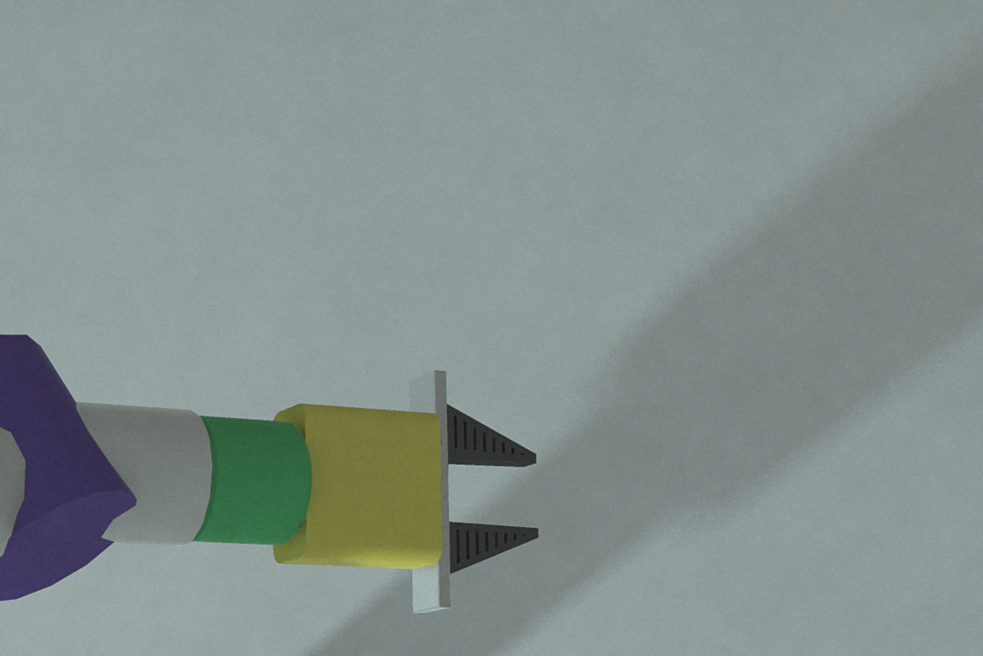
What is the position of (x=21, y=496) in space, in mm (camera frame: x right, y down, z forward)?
(-165, 59, 893)

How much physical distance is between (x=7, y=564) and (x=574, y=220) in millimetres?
529

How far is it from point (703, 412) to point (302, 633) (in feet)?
0.78

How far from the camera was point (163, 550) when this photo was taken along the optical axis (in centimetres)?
128.8

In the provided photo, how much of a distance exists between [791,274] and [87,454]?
544 mm

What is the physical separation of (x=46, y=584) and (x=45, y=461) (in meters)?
0.07

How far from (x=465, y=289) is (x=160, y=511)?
1.428 feet

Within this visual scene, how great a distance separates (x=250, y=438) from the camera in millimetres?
962

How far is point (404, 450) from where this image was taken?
1.00 metres

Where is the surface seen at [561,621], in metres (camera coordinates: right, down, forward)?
(0.035, 0.147, 1.277)

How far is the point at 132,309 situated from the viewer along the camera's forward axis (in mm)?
1343

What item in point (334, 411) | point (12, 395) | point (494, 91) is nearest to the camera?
point (12, 395)

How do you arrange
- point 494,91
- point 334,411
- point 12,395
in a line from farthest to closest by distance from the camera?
1. point 494,91
2. point 334,411
3. point 12,395

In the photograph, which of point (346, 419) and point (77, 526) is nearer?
point (77, 526)

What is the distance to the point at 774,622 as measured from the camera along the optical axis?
127.8cm

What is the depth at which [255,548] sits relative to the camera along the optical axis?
1290mm

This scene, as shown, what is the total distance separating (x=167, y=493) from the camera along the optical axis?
3.073 ft

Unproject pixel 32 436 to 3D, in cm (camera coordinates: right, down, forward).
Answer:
(-16.3, 3.9, 90.6)

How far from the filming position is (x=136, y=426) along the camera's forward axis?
3.081 feet

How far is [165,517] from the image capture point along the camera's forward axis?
0.94m

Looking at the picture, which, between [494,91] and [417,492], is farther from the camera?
[494,91]

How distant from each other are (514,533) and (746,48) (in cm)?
47.5

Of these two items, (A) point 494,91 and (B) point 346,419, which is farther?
(A) point 494,91
